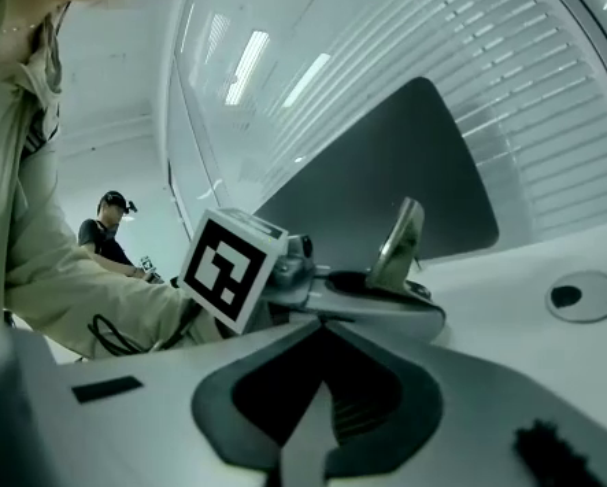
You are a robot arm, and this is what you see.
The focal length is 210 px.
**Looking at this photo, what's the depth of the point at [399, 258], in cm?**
15.5 centimeters

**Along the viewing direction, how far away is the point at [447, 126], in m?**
0.190 meters

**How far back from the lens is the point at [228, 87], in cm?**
58.2 centimeters

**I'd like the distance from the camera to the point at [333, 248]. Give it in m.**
0.449 meters

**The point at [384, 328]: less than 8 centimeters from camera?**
no

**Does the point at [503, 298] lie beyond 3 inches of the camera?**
yes

